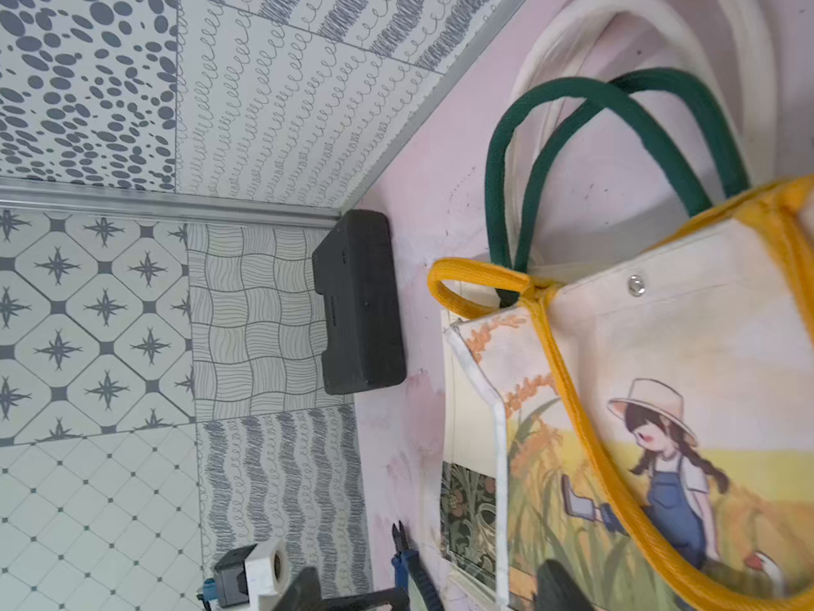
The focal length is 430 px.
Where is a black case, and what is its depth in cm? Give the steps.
Position in the image: (351, 260)
Opposite edges: (348, 212), (366, 390)
Size in the image = sqrt((366 - 348)^2 + (390 - 212)^2) = 179 px
Real size: about 22.4 cm
Distance = focal length * real size / size in the image = 430 * 22.4 / 179 = 53.8 cm
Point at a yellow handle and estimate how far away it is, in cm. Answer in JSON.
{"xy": [763, 209], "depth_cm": 16.5}
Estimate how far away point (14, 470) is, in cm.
56.7
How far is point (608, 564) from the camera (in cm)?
27.3
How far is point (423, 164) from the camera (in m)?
0.529
